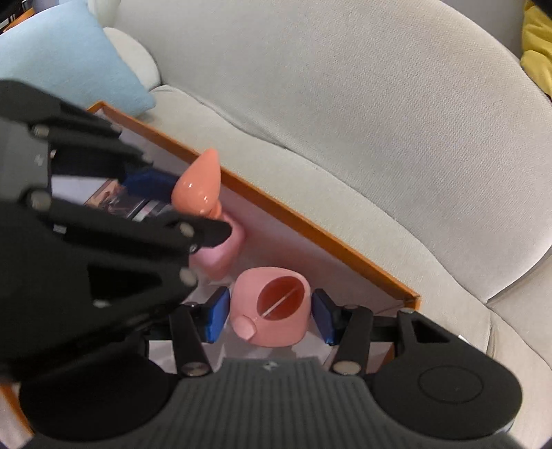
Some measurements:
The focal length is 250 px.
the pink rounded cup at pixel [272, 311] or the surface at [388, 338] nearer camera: surface at [388, 338]
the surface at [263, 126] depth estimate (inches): 13.1
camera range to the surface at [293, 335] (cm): 12.4
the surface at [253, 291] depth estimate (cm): 12.6
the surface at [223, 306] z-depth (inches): 4.7
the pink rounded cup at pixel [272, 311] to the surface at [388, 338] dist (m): 0.063
